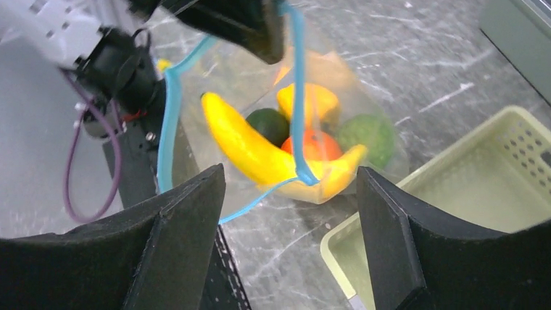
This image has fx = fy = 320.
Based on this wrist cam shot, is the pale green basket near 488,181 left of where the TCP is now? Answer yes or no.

no

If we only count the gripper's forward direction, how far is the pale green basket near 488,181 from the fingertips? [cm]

~14.4 centimetres

